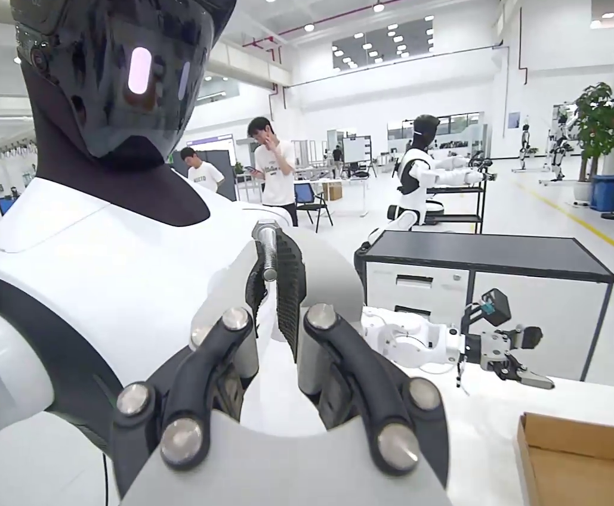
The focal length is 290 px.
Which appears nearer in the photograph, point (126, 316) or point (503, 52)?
point (126, 316)

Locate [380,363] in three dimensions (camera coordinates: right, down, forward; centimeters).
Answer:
(1.9, 3.0, 7.7)

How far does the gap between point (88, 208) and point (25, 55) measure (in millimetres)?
139

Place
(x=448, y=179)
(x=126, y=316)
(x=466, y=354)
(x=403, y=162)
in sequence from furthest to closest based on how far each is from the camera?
(x=403, y=162), (x=448, y=179), (x=466, y=354), (x=126, y=316)

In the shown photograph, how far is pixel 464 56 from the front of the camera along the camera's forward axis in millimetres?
5917

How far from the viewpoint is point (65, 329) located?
0.20m

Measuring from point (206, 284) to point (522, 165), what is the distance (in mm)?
6889

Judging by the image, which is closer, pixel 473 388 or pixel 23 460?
pixel 473 388

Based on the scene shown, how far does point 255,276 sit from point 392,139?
744.5cm

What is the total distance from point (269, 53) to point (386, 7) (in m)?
2.75

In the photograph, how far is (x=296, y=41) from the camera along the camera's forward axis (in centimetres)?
648.2

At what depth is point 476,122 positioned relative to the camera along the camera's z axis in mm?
6105

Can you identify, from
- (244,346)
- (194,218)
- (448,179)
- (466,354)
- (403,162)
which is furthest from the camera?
(403,162)

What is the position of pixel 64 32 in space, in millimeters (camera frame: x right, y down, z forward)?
(-182, -165, 189)

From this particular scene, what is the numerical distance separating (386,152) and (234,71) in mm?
3858

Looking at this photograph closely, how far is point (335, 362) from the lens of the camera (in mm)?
81

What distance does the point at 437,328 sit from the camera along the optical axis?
58.1 cm

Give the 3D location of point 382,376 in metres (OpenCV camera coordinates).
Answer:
(0.018, 0.031, 0.073)

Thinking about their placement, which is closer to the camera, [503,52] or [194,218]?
[194,218]

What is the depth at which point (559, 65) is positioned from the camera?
5.05 m

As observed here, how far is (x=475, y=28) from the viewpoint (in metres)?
5.77

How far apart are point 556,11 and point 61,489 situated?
847.8 centimetres

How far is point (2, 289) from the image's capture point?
197mm
